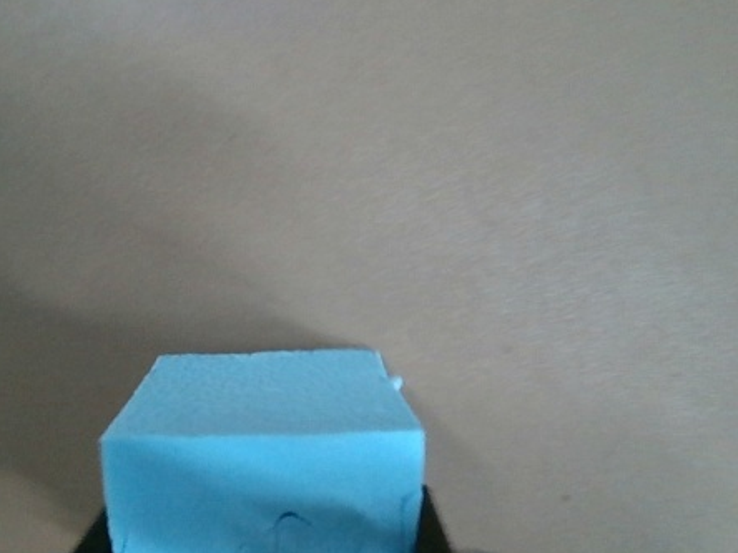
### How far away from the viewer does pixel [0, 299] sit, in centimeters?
15.8

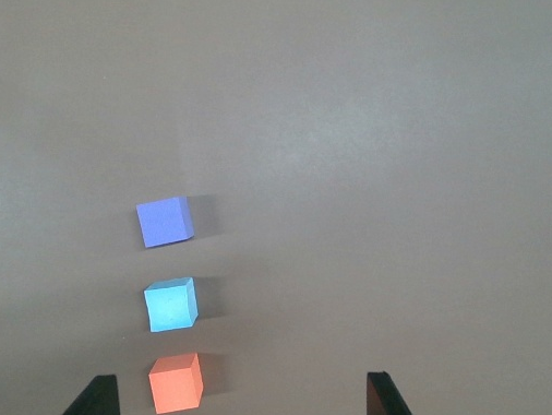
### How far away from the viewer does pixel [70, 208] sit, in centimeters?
63.0

